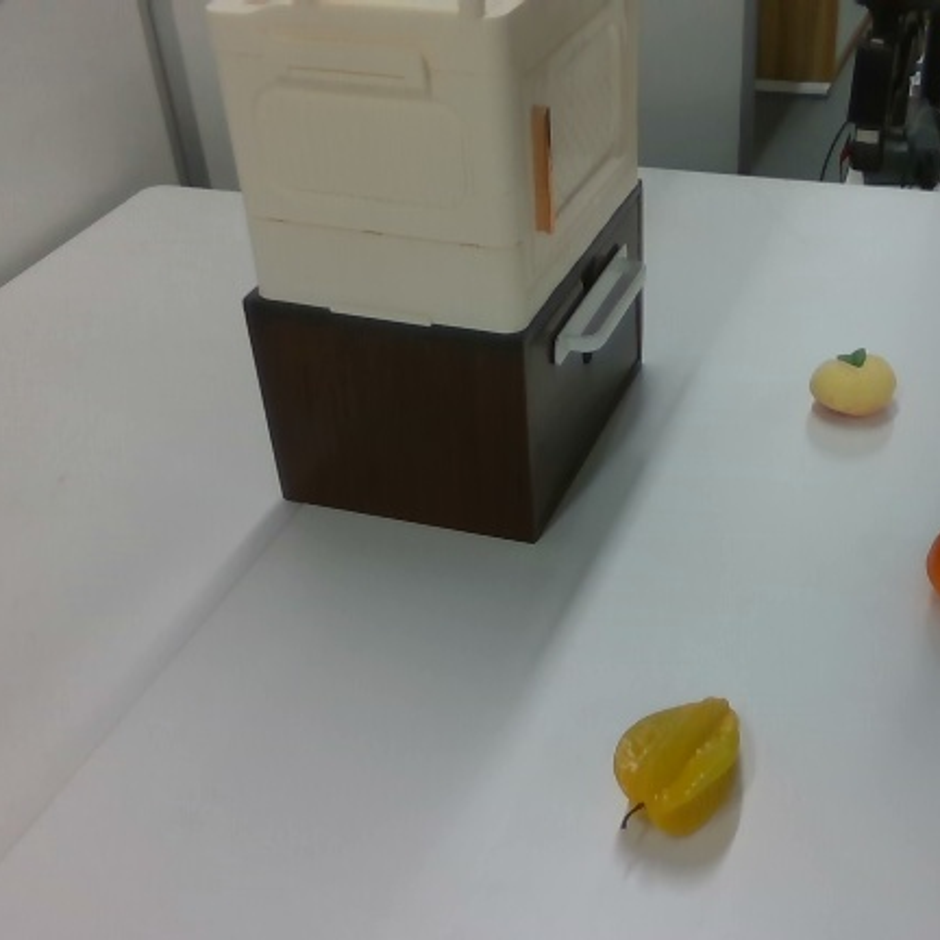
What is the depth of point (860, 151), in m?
1.00
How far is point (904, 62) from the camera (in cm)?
97.9
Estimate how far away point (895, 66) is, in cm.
98.3
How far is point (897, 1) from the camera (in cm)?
94.7
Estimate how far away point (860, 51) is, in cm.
94.7
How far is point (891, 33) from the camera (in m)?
0.96
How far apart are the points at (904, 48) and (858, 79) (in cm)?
5.4
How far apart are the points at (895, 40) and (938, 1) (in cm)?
4.0
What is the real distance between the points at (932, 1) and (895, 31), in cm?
3.2
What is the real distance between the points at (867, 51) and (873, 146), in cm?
7.7
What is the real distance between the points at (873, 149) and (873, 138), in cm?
0.9
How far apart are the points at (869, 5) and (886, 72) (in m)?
0.05
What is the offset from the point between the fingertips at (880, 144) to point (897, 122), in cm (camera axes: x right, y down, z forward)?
2.1, -2.6, 2.8
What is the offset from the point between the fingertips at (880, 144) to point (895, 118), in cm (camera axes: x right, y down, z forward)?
1.8, -2.9, 2.7
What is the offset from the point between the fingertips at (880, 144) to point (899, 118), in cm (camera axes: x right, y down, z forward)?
2.2, -2.8, 2.5
